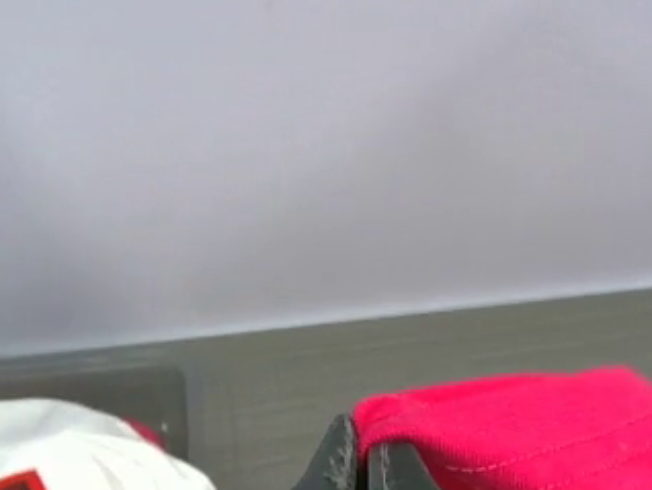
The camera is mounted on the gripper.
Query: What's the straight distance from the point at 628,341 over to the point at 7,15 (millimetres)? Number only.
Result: 713
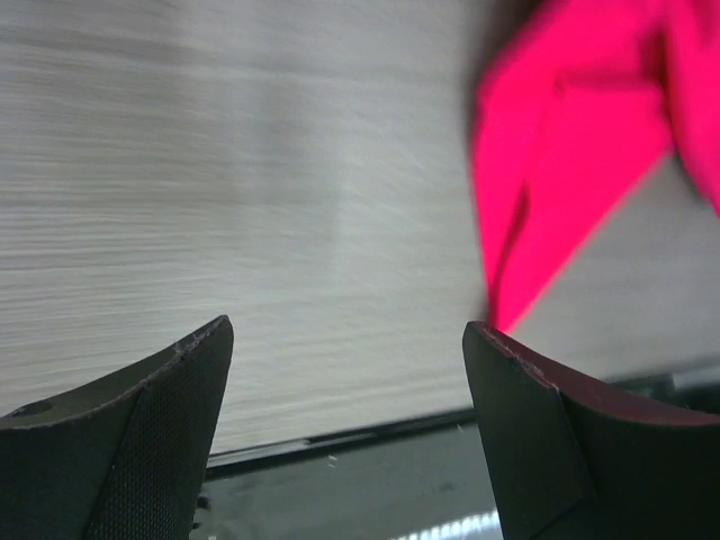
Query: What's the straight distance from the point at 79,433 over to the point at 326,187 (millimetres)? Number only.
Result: 192
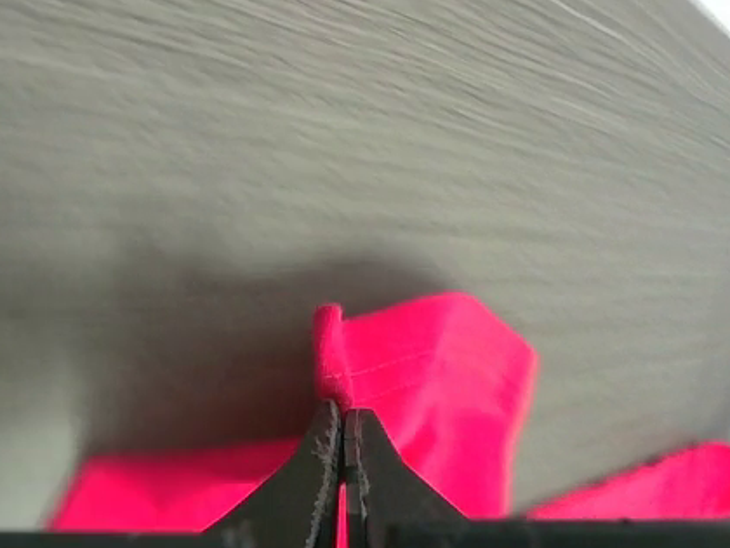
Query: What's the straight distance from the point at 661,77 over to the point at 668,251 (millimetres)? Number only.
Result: 103
